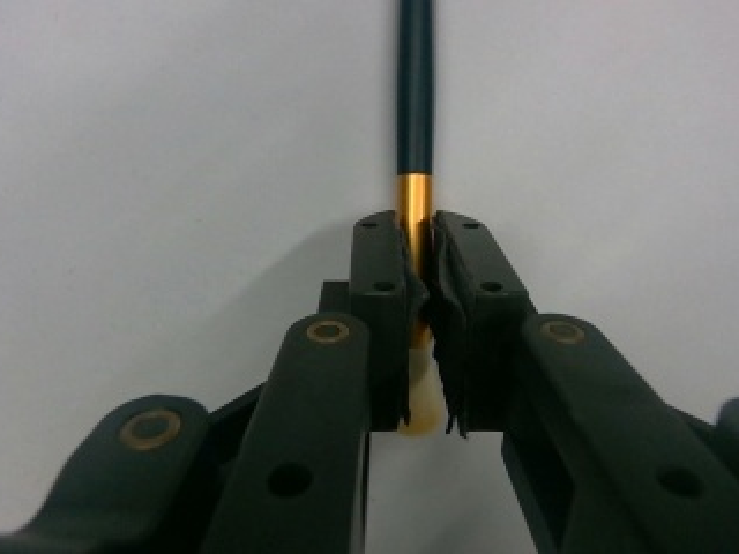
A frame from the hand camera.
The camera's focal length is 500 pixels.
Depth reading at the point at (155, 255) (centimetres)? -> 10.7
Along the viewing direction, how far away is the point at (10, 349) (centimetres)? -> 10.6
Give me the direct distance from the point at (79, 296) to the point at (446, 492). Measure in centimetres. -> 9.0
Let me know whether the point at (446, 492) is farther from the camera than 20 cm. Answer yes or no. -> No
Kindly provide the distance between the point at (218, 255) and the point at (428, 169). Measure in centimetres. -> 4.8
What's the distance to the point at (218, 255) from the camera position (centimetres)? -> 10.8
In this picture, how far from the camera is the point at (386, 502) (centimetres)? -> 11.0
